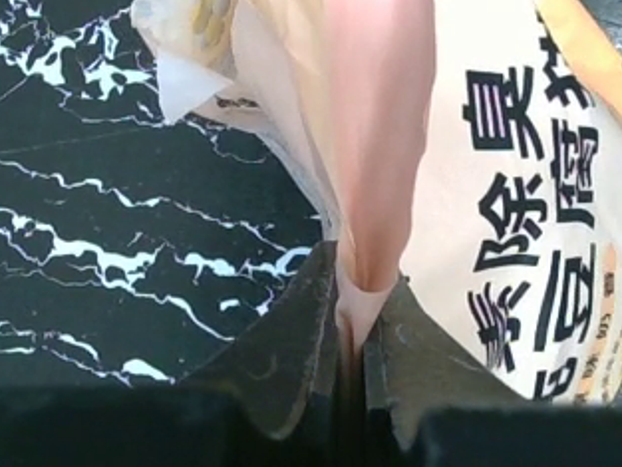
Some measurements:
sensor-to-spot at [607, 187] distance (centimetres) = 20.1
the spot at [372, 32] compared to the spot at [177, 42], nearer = spot at [372, 32]
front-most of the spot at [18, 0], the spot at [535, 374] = spot at [535, 374]
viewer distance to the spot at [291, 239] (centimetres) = 40.4
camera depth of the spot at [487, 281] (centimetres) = 16.9
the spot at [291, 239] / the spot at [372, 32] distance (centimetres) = 31.4
